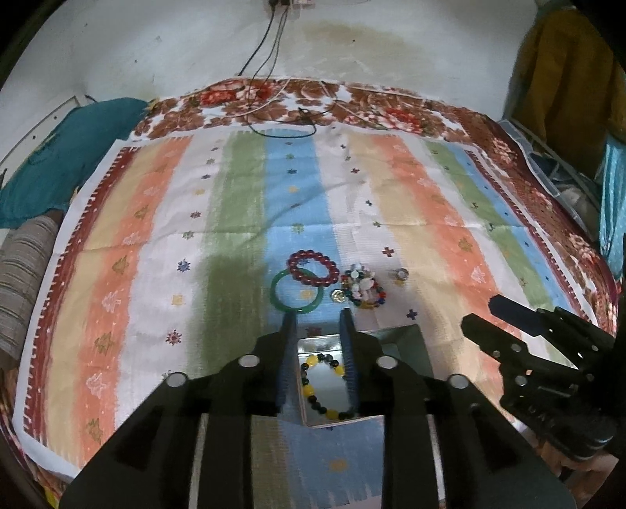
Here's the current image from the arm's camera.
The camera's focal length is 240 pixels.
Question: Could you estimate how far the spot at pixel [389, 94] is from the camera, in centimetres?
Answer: About 79.4 centimetres.

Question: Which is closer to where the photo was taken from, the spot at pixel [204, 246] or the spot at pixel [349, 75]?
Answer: The spot at pixel [204, 246].

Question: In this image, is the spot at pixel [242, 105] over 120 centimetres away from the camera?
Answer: No.

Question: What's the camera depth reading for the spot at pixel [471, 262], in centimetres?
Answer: About 40.5 centimetres.

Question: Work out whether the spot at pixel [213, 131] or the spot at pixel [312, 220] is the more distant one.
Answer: The spot at pixel [213, 131].

